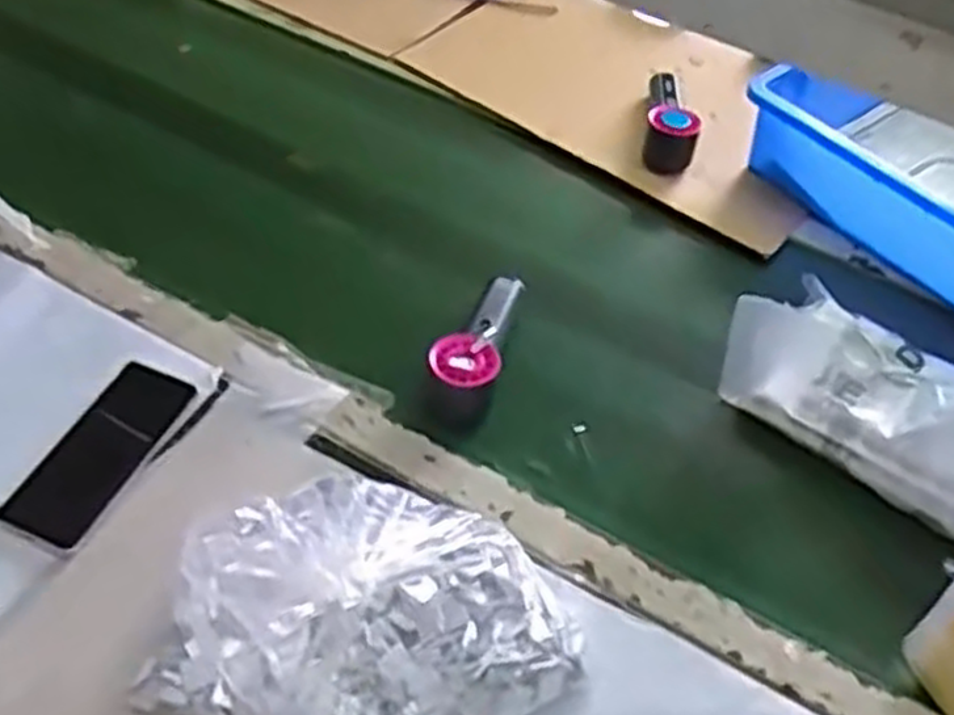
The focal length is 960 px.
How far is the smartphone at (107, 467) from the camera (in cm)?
74.6
